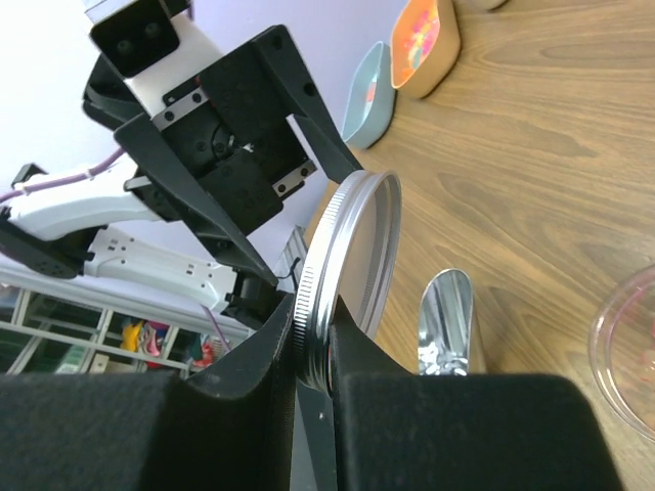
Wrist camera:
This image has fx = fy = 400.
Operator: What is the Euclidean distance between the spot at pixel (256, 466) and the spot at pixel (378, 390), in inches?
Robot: Around 1.7 inches
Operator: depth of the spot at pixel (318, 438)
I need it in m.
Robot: Around 0.517 meters
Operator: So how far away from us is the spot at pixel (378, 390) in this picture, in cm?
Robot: Around 3.3 centimeters
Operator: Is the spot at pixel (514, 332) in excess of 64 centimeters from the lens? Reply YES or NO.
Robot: NO
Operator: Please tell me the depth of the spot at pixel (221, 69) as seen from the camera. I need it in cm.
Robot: Around 23.7 centimeters
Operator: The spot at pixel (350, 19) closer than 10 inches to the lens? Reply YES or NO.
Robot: NO
